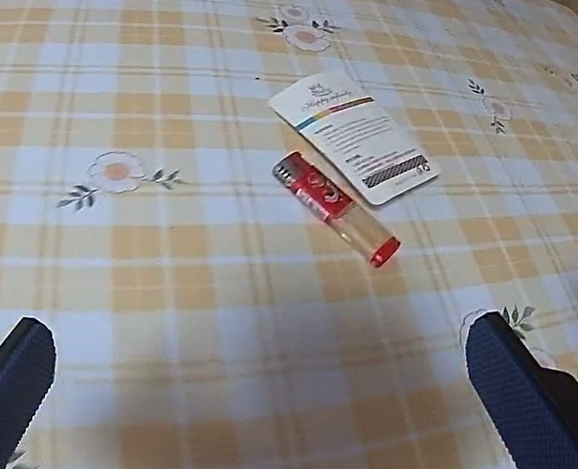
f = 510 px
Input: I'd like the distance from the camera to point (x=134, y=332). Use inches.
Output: 8.8in.
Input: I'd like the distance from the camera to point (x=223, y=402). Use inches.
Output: 8.5in.
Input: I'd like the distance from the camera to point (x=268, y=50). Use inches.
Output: 14.7in.
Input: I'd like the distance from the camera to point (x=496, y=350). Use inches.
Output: 4.0in.
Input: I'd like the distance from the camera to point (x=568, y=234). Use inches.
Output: 13.5in.
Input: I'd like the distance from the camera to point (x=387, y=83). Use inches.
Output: 15.3in.
